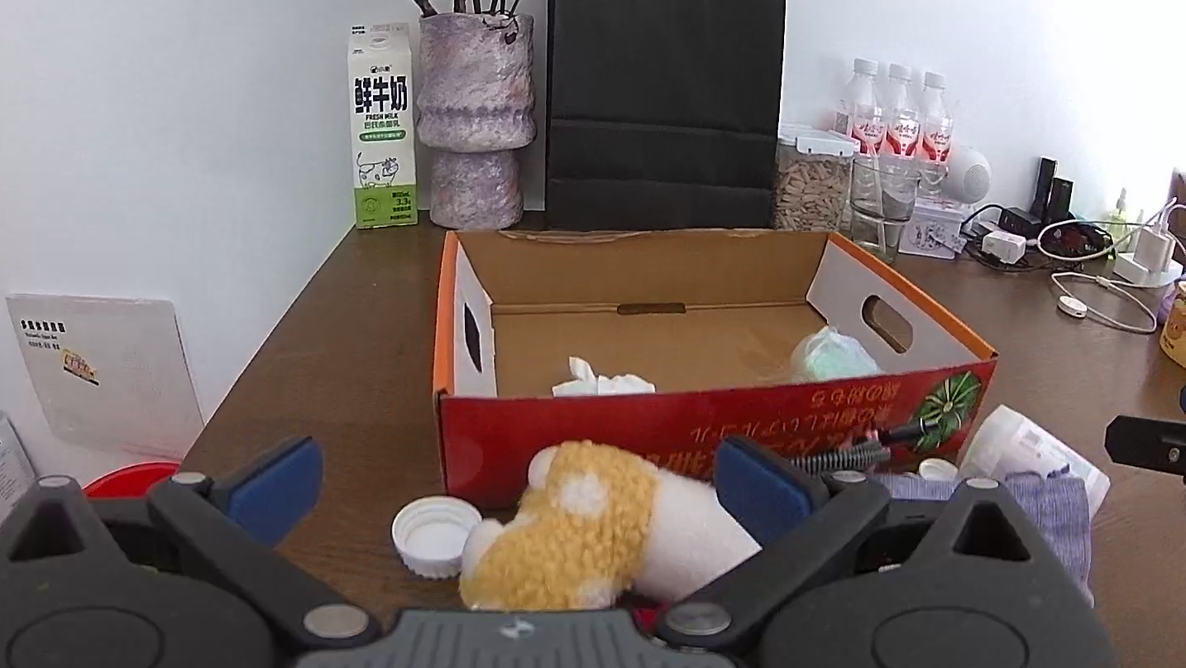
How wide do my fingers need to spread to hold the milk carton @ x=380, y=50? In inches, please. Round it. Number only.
3
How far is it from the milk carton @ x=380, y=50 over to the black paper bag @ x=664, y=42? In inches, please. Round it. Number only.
12
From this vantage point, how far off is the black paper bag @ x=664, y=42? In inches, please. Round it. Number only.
24
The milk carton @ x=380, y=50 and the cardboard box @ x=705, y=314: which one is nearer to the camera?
cardboard box
